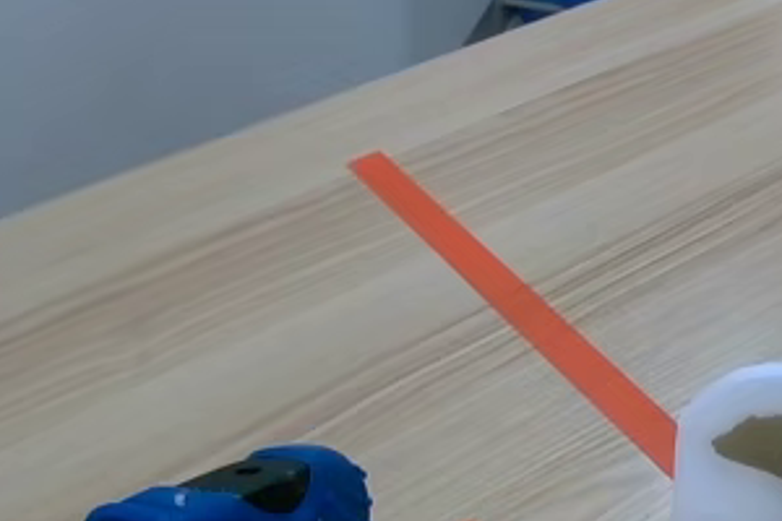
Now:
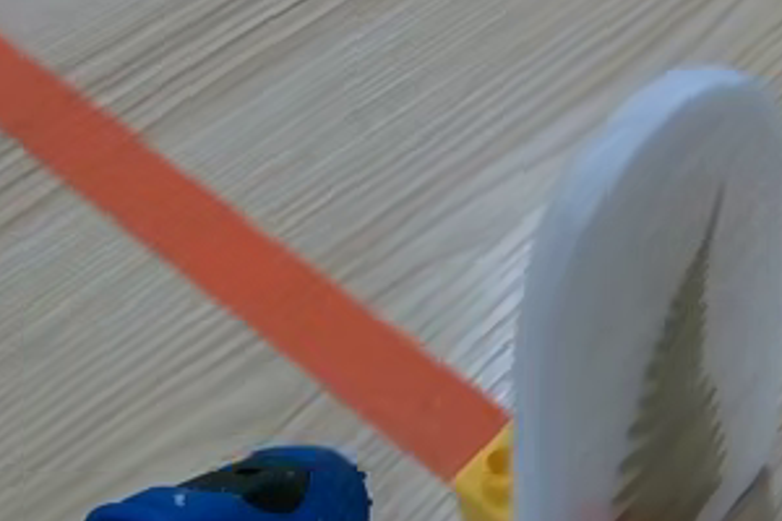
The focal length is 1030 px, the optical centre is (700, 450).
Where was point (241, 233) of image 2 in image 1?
[623, 385]
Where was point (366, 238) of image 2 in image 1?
[689, 397]
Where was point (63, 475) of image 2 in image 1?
[528, 495]
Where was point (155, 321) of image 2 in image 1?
[576, 425]
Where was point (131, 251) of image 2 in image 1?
[565, 387]
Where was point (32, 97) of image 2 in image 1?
[516, 297]
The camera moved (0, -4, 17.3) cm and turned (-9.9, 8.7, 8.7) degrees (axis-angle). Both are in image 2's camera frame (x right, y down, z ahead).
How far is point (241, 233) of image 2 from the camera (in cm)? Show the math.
In image 1: (623, 385)
Lens distortion: small
Without the rotation = (623, 385) rotated by (9.9, -8.7, -8.7) degrees = (435, 225)
Disparity in x = 435 − 241 = 194 px
Pixels from centre = 435 − 700 = -265 px
Depth = (focal length × move right − pixels from centre × move ahead) / disparity = (1030 × 0 − (-265) × 17.3) / 194 = (0 − (-4584.5)) / 194 = 4584.5 / 194 = 23.6 cm
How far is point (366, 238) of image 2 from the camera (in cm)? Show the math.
In image 1: (689, 397)
Lens distortion: small
Without the rotation = (689, 397) rotated by (9.9, -8.7, -8.7) degrees = (507, 228)
Disparity in x = 507 − 366 = 141 px
Pixels from centre = 507 − 700 = -193 px
Depth = (focal length × move right − pixels from centre × move ahead) / disparity = (1030 × 0 − (-193) × 17.3) / 141 = (0 − (-3338.9)) / 141 = 3338.9 / 141 = 23.7 cm
